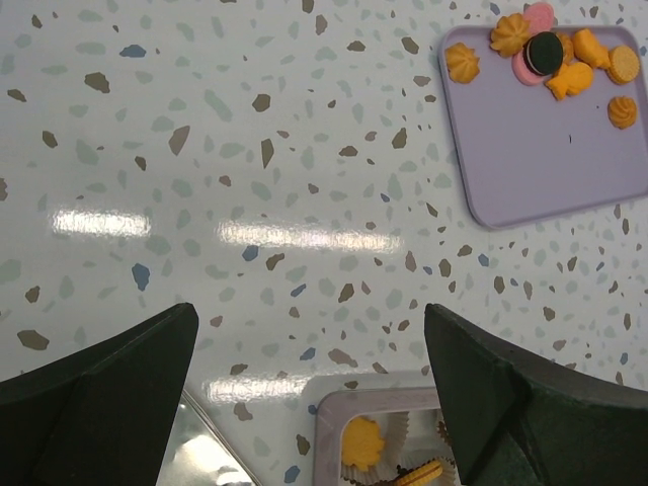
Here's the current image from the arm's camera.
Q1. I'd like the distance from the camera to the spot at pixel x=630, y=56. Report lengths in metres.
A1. about 0.497 metres

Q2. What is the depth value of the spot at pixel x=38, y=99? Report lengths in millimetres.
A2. about 297 millimetres

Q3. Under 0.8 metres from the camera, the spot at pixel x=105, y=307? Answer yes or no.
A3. yes

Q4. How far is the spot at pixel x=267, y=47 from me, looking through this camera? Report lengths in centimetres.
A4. about 35.8 centimetres

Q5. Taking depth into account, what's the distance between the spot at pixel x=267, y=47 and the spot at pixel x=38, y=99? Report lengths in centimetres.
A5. about 18.9 centimetres

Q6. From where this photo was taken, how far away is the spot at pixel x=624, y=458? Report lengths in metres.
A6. about 0.053 metres

